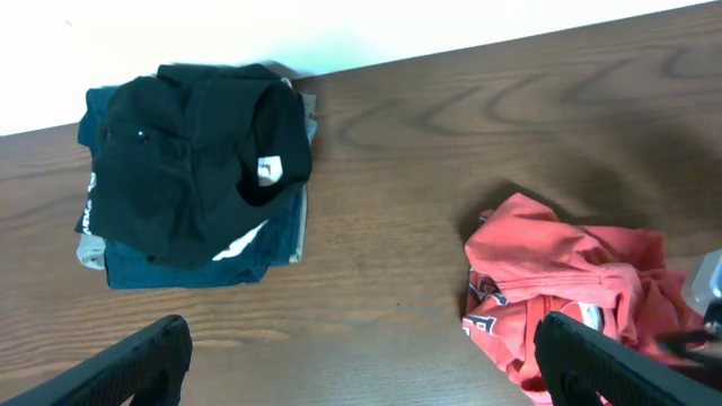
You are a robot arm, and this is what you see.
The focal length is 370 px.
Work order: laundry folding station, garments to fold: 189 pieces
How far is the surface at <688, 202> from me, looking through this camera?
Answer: Close to 44.1 centimeters.
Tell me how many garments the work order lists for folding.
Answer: The work order lists 189 pieces.
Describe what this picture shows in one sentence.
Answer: A wooden surface holds a stack of dark folded fabric on the left and a crumpled red cloth item on the right, with dark gripper fingers at the bottom edge.
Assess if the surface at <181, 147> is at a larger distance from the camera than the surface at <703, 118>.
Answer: Nope.
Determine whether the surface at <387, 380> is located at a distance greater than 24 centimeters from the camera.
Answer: Yep.
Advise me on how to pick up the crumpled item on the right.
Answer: Pinch a raised fold of the fabric gently and lift it slowly so it doesn't snag.
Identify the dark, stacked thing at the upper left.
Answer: It is a pile of folded fabric that looks like clothing.
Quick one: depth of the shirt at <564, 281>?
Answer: Roughly 33.1 centimeters from the viewpoint.
